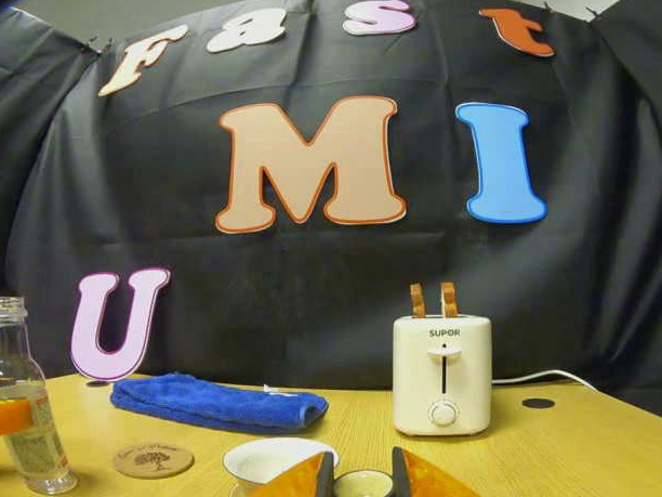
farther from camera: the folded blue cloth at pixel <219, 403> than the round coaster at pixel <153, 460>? yes
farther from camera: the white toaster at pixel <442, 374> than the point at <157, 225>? no
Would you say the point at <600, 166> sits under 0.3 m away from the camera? no
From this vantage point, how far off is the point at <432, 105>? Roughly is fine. about 75 cm
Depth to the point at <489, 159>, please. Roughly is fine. about 72 cm
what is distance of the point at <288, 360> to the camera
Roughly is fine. about 73 cm
